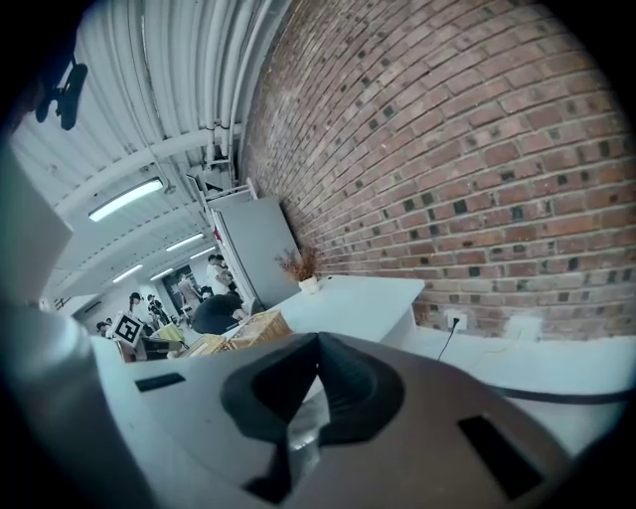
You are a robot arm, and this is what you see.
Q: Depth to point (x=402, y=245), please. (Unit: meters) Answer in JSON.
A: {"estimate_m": 0.607}
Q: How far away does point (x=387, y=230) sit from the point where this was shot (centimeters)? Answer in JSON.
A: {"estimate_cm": 64.1}
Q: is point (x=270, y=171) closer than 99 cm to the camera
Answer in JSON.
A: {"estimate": false}
